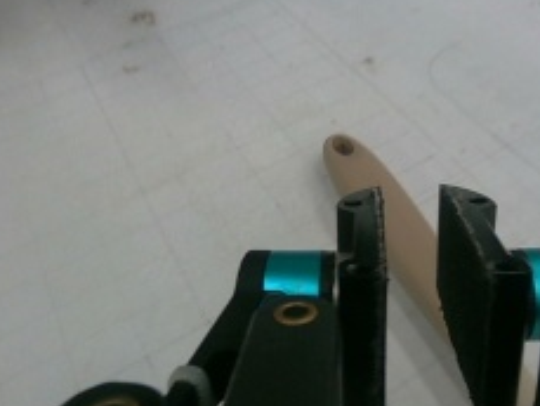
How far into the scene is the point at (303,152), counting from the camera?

0.245 metres

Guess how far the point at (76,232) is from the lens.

0.239 metres

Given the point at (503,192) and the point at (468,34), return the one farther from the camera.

the point at (468,34)

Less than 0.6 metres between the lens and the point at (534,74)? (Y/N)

Y

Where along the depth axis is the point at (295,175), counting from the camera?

0.235 metres

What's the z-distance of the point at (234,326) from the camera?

0.078 metres

